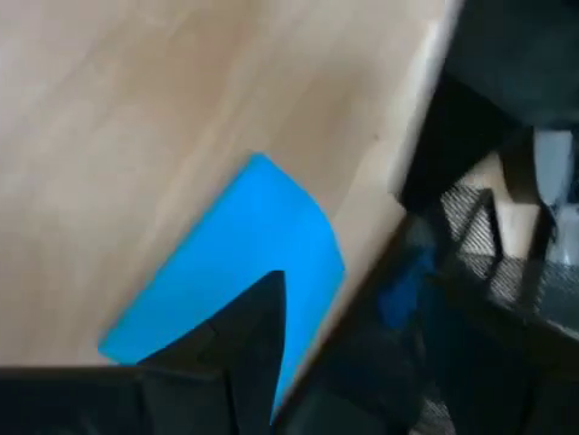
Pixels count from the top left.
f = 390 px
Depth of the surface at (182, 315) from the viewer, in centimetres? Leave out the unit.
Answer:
12.2
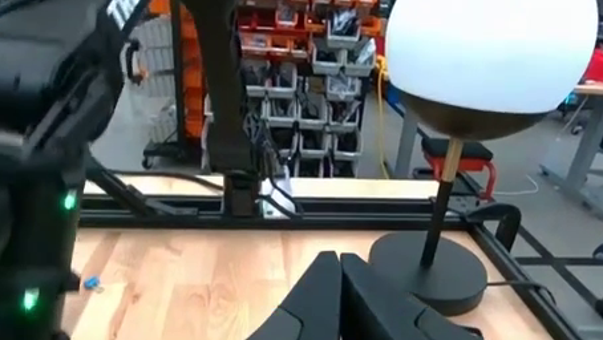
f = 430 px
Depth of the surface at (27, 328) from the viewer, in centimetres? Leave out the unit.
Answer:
23.6
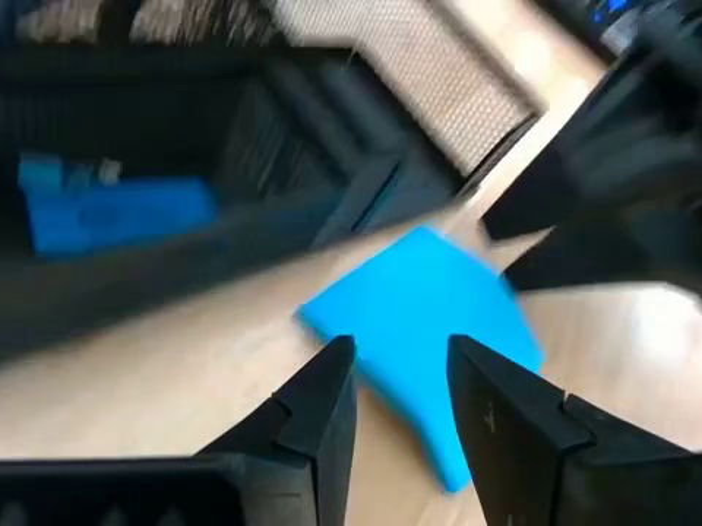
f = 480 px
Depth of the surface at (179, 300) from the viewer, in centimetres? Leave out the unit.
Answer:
13.2
